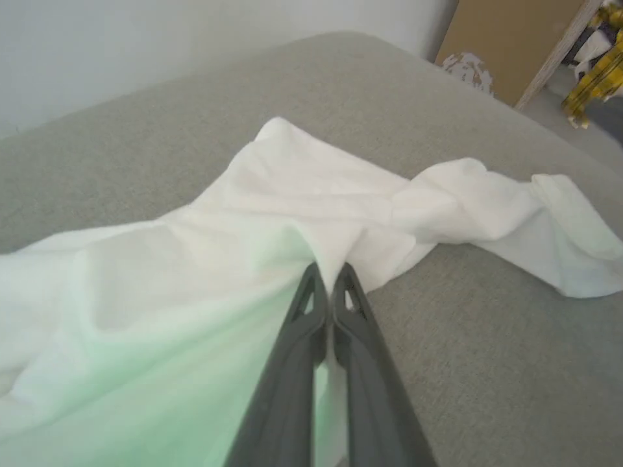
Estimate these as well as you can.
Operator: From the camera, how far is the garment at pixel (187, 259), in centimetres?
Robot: 15.1 centimetres
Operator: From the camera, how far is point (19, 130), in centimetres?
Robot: 35.2 centimetres
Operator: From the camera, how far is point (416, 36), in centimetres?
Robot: 75.7 centimetres
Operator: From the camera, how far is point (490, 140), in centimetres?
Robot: 29.9 centimetres
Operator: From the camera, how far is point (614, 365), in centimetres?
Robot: 18.0 centimetres
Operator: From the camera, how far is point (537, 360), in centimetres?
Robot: 17.4 centimetres
